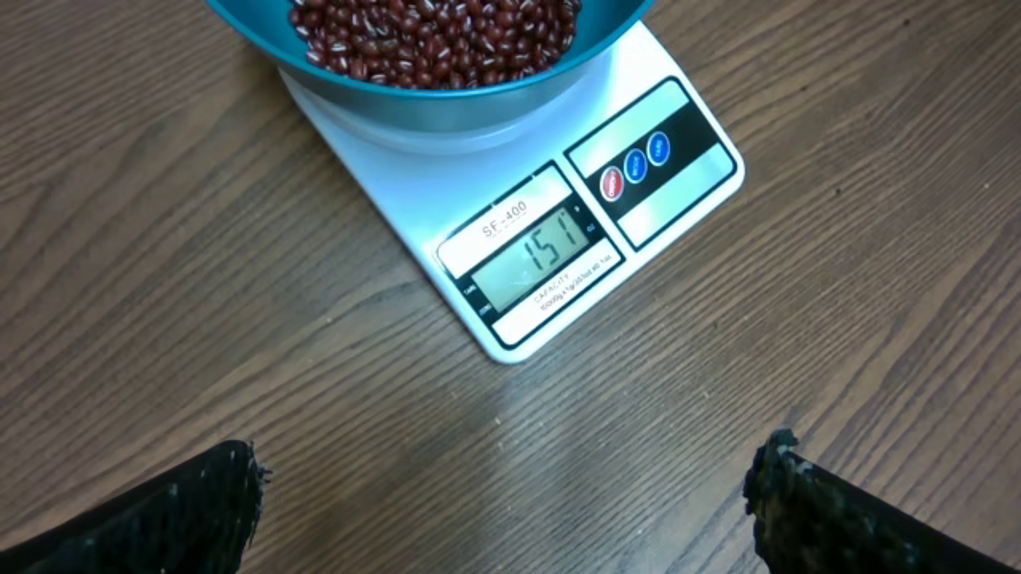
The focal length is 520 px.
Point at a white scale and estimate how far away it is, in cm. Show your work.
Location: (533, 206)
Edge pixels: (392, 226), (649, 32)
Apparent size = √((649 - 392)² + (226 - 32)²) = 322 px
Physical size ≈ 15.1 cm
Distance = focal length × physical size / apparent size = 520 × 15.1 / 322 = 24.4 cm
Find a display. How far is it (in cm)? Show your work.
Location: (547, 246)
Edge pixels: (483, 294), (576, 224)
Apparent size = √((576 - 483)² + (294 - 224)²) = 116 px
Physical size ≈ 5.2 cm
Distance = focal length × physical size / apparent size = 520 × 5.2 / 116 = 23.3 cm
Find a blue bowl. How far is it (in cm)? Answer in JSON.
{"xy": [423, 110], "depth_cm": 15.8}
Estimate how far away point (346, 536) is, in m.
0.217
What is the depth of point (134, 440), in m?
0.215
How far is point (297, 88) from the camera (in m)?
0.219
